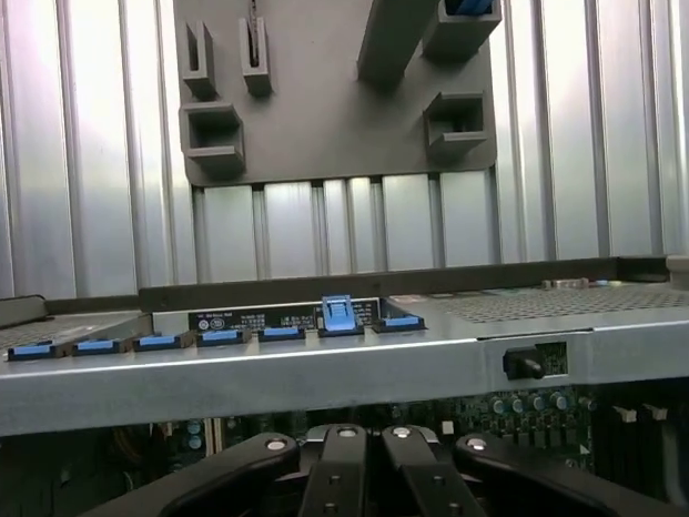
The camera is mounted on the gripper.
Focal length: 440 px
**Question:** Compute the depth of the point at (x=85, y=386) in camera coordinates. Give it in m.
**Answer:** 0.120

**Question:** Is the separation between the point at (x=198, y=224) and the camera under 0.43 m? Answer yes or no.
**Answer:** yes

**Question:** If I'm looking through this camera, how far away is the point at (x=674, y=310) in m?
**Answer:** 0.156

